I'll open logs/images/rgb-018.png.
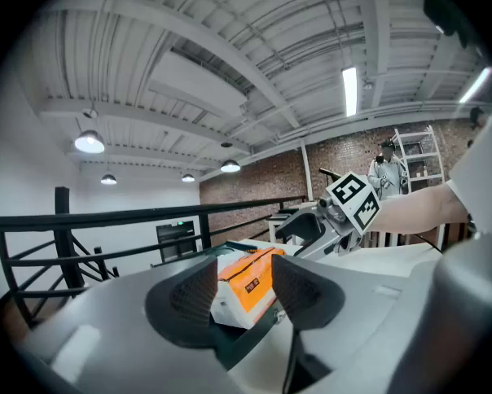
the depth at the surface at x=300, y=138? 3.15 m
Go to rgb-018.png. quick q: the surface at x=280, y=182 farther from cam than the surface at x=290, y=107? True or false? true
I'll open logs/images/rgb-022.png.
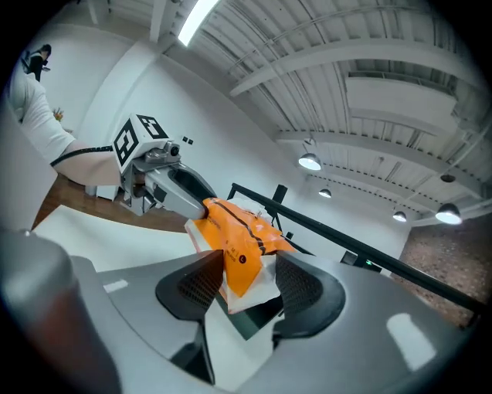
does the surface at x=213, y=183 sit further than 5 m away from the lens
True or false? false
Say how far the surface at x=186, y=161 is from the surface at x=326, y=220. 5.58 m
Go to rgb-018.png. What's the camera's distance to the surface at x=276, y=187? 3.90 m
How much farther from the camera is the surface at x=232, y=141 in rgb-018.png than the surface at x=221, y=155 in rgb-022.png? 0.93 m
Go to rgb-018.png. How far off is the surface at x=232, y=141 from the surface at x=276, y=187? 2.03 m
